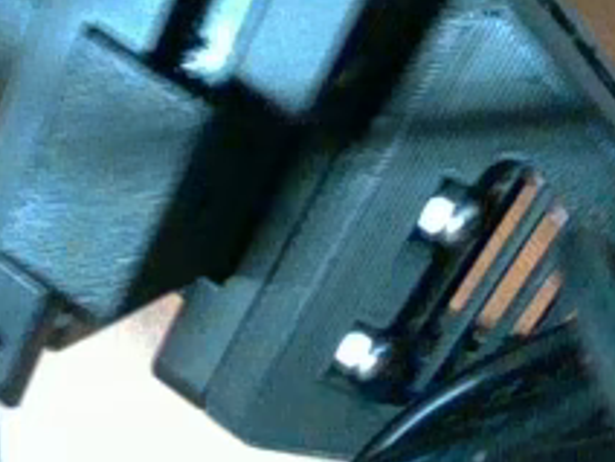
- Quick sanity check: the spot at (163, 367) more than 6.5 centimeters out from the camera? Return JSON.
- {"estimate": true}
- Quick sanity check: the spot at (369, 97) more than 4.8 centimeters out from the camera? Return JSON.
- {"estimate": true}
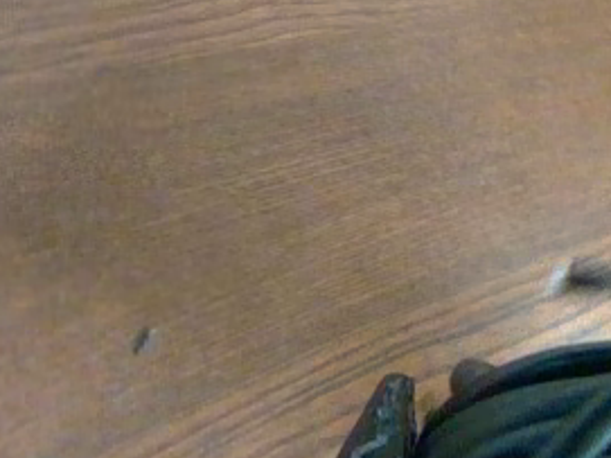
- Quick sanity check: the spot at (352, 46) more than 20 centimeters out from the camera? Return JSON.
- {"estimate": true}
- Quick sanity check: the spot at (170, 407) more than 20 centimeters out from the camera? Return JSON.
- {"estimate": true}
